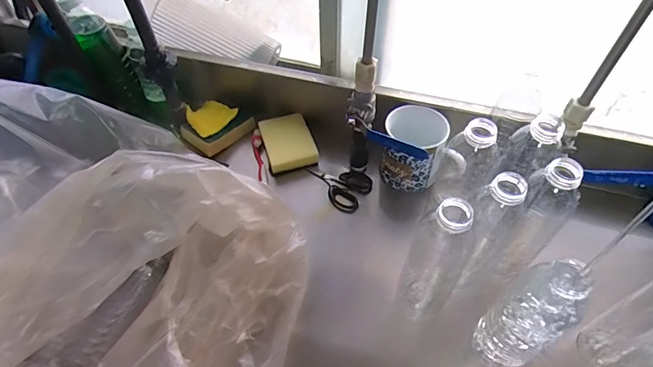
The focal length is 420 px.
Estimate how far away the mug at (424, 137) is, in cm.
62.9
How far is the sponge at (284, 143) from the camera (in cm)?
69.3
